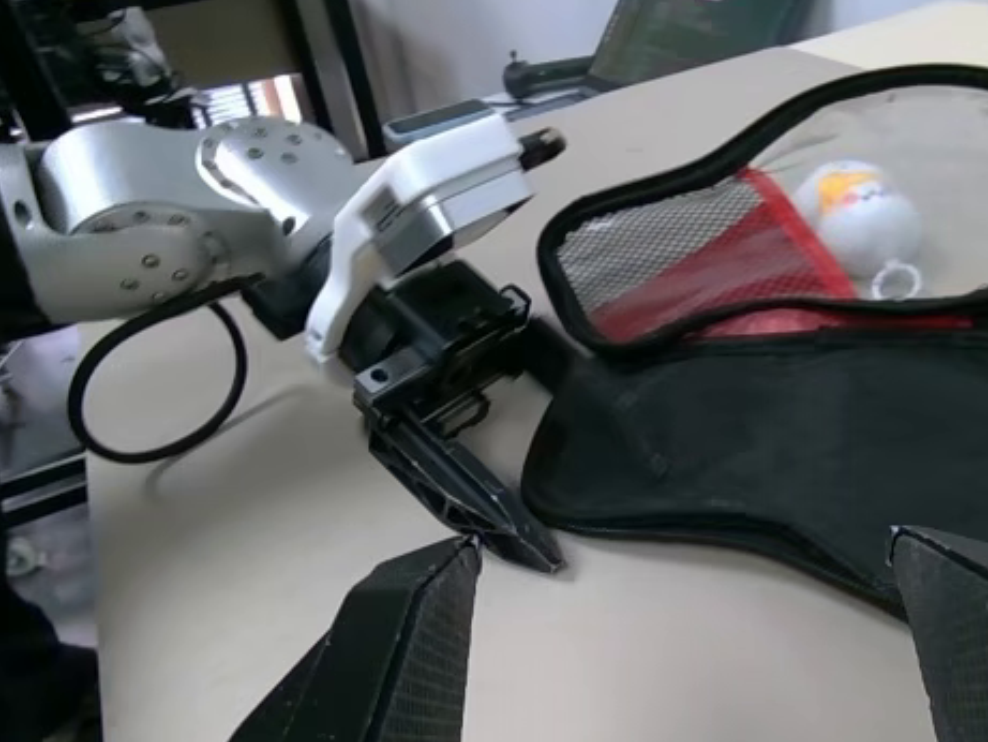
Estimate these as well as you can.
[request] How much jaw opening does the small white plush toy seen at (862,219) require, in mm?
[reply] 41 millimetres.
[request] Please tell me the depth of the small white plush toy seen at (862,219) as seen from the camera. (Unit: mm)
[reply] 367 millimetres.
